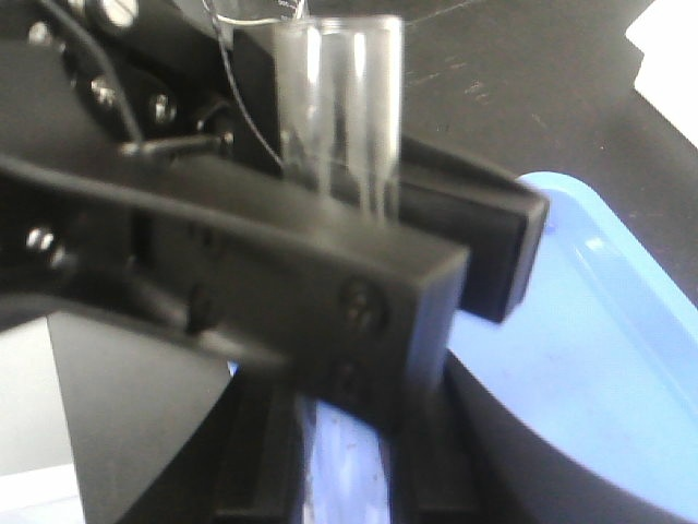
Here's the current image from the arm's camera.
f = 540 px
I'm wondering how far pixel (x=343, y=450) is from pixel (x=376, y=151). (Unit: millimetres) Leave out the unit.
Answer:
230
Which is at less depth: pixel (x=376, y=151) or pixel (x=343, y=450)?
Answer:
pixel (x=376, y=151)
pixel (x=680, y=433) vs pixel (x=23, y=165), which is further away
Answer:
pixel (x=680, y=433)
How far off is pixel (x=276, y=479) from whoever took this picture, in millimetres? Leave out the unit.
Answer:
74
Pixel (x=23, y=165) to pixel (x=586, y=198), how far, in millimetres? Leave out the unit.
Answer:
354
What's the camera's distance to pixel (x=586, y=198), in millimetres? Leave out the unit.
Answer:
361
